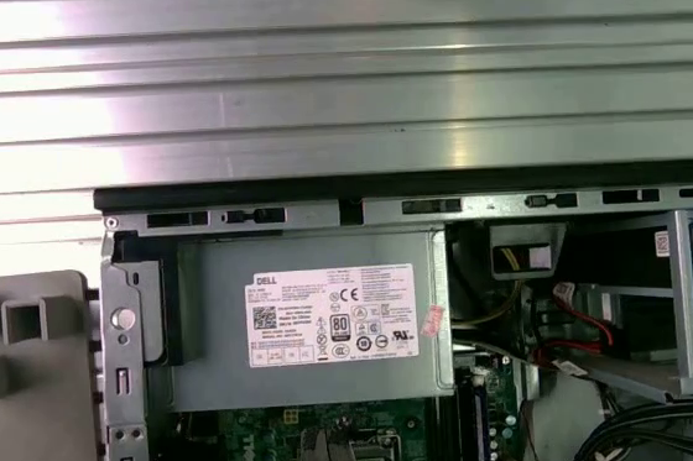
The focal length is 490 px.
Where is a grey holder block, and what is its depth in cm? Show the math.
Pixel: (51, 318)
Endpoints: (3, 323), (78, 315)
Apparent span = √((78 − 3)² + (323 − 315)²) = 75 px
Physical span ≈ 5.1 cm
Distance = focal length × physical span / apparent span = 490 × 5.1 / 75 = 33.3 cm
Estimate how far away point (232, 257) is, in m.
0.22
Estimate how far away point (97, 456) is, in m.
0.37
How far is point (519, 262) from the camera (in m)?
0.23
